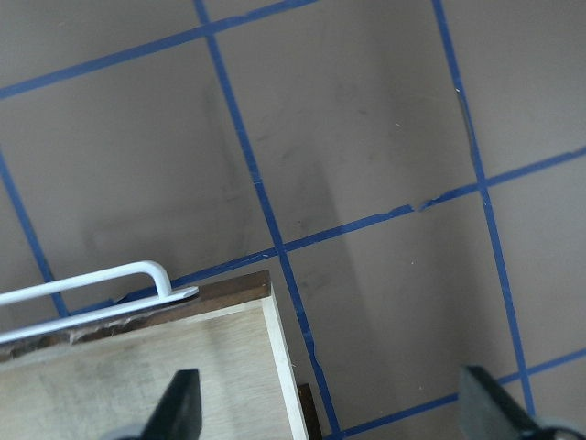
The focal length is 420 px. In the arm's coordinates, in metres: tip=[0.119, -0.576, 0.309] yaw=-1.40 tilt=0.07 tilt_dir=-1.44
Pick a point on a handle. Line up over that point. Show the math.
Handle: at (151, 268)
Where the gripper would land: (286, 246)
Offset right in the picture: about -0.108 m
Offset up in the picture: about 0.009 m, ignoring height (the point only appears below the landing spot because of the viewpoint)
Picture right, in the arm's axes = (cos(yaw), sin(yaw)) = (cos(-1.40), sin(-1.40)) = (0.170, -0.985)
Picture up, in the arm's axes = (-sin(yaw), cos(yaw)) = (0.985, 0.170)
Move = offset right * picture right + offset up * picture up = -0.108 * (0.170, -0.985) + 0.009 * (0.985, 0.170) = (-0.009, 0.108) m
New position = tip + move = (0.119, -0.576) + (-0.009, 0.108) = (0.110, -0.468) m
Distance to move = sqrt((-0.009)^2 + 0.108^2) = 0.108 m
Already lined up (within 0.02 m)? 0.108 >= 0.02, so no
